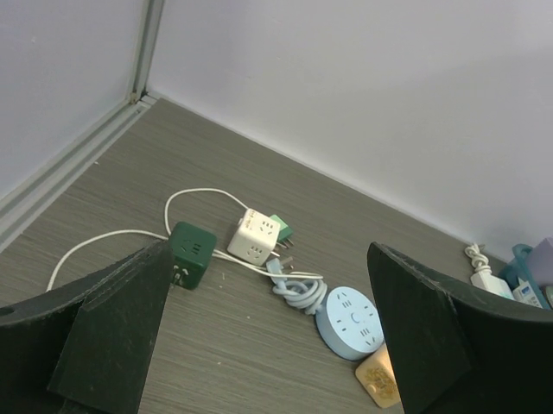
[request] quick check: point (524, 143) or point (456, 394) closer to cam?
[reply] Point (456, 394).
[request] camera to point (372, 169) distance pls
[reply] ~793 mm.
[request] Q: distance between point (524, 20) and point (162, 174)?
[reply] ~672 mm.
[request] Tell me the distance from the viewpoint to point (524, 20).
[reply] ~579 mm.
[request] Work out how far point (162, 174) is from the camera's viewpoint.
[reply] ~554 mm.
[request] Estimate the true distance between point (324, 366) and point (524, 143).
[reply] ~636 mm.
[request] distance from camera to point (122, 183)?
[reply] ~505 mm.
